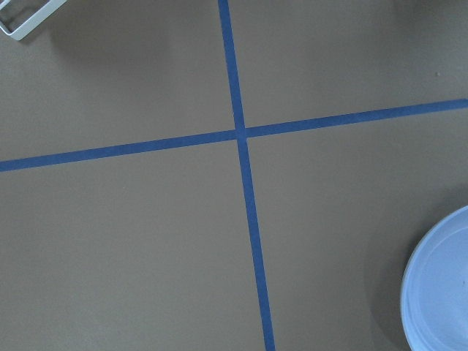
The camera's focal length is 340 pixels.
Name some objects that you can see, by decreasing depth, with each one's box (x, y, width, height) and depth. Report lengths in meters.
light blue bowl: [401, 206, 67, 145]; 0.349 m
white rectangular frame: [0, 0, 67, 41]; 0.325 m

